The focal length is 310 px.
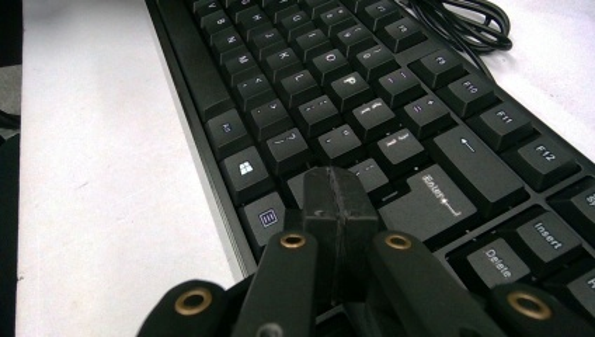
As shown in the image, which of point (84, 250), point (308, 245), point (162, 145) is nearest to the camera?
point (308, 245)

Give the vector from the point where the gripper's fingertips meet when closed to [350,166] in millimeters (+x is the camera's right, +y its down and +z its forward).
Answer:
(12, -7, 10)

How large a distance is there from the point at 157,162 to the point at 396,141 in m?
0.115

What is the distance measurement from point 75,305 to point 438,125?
16.4 cm

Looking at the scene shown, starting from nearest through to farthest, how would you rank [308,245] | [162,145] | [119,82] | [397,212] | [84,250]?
1. [308,245]
2. [397,212]
3. [84,250]
4. [162,145]
5. [119,82]

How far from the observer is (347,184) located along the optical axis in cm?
8.3

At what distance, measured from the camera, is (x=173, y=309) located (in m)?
0.054

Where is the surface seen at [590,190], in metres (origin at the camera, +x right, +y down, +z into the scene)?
(0.097, 0.007, 0.100)

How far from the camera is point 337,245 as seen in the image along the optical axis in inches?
2.92

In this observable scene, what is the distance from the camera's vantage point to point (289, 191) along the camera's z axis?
0.117m

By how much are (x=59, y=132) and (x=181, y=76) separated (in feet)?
0.262

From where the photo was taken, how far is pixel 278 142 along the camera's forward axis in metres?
0.127

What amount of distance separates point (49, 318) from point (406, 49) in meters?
0.194

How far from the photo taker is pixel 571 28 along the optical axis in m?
0.169

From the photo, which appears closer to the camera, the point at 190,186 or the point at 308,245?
the point at 308,245

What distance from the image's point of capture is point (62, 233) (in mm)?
140

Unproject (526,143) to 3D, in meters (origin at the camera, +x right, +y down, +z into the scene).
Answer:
(0.085, -0.009, 0.112)

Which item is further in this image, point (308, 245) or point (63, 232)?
point (63, 232)

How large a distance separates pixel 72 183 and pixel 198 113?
0.075m

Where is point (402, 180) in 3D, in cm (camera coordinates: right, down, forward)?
(3.9, 0.5, 11.4)

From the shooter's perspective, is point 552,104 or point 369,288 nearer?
point 369,288

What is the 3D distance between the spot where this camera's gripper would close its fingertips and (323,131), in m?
0.029

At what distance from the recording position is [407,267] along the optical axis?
60mm

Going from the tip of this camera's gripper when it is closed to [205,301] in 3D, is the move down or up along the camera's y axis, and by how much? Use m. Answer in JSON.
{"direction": "down", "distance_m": 0.018}

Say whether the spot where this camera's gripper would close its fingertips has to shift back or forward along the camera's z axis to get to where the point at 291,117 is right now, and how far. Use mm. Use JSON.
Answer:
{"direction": "forward", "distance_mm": 28}

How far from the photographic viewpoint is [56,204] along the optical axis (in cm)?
14.9
